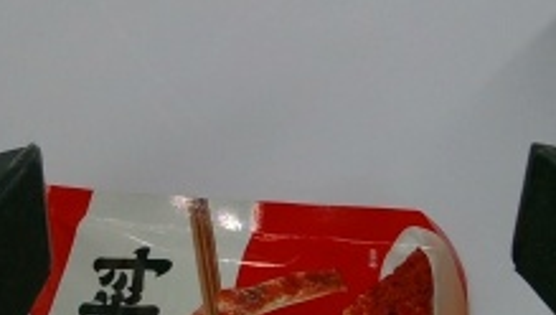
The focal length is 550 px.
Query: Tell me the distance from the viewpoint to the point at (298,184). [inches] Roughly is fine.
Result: Estimated at 8 inches.
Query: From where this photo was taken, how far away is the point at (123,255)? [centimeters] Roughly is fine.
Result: About 17 centimeters from the camera.
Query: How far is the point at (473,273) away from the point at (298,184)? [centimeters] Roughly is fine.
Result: Just about 6 centimeters.
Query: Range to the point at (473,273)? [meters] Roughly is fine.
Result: Estimated at 0.17 meters.
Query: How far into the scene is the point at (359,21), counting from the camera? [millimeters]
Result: 244 millimeters or so.
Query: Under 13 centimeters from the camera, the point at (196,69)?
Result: no
